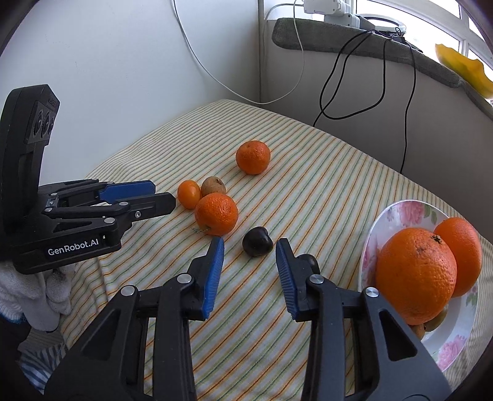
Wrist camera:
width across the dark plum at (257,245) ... 2.3 centimetres
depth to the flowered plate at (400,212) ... 13.5 centimetres
